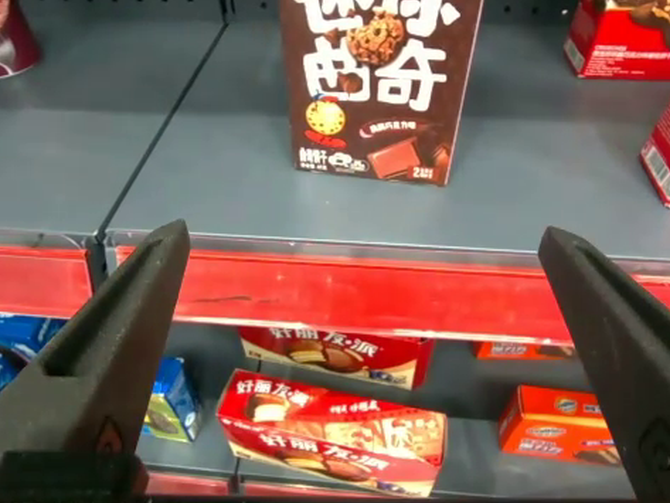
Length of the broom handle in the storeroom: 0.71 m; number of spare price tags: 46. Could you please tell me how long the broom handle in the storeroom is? 0.71 m
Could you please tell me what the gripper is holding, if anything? Nothing, it's empty
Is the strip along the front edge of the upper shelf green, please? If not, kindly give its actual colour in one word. Red
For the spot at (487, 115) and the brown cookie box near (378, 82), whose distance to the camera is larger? The spot at (487, 115).
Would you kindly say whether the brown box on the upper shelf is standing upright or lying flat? Standing upright
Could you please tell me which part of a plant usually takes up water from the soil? The roots
